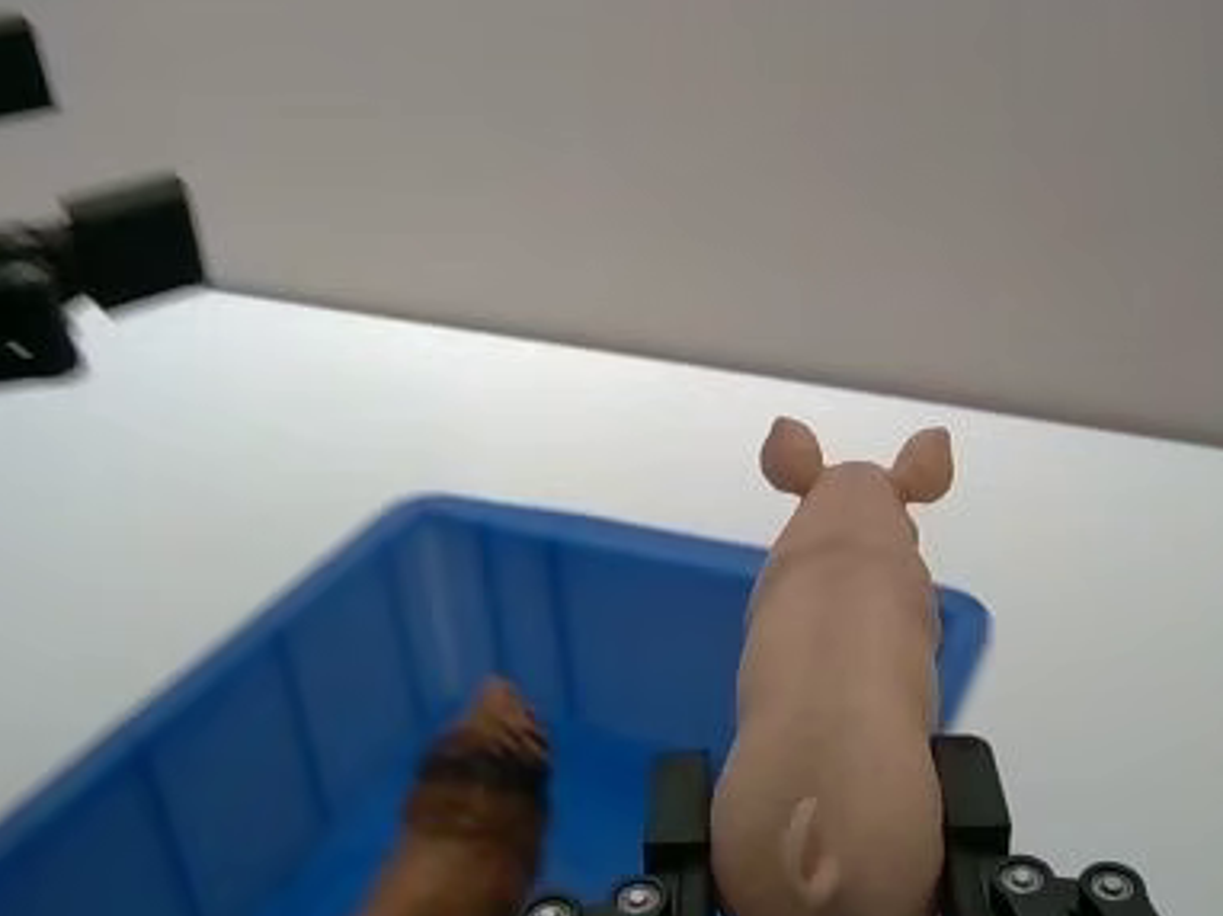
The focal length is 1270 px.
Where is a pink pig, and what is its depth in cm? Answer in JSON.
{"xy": [830, 850], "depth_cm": 14.7}
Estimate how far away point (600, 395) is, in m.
0.605
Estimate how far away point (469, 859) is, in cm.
27.6
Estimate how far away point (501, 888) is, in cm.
27.6
